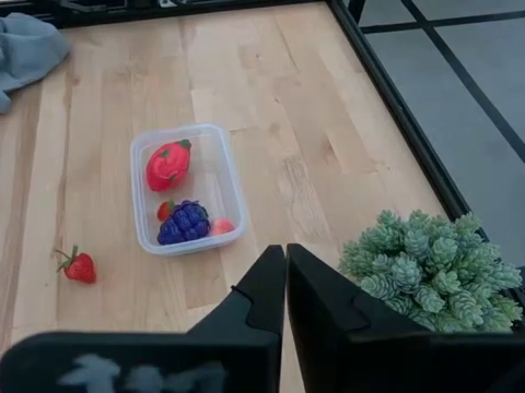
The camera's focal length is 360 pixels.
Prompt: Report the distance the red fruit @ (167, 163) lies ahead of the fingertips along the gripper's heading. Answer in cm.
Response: 33.2

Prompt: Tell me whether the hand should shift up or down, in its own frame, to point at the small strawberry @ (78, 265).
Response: down

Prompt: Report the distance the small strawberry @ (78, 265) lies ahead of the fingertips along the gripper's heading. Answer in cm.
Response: 24.2

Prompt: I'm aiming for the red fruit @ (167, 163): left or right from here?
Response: left

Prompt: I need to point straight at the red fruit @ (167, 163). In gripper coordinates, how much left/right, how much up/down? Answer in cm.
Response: 11.1 left, 5.8 down

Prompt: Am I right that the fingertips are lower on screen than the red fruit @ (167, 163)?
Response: yes

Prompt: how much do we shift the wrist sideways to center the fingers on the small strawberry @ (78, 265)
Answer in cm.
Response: 19.9 left

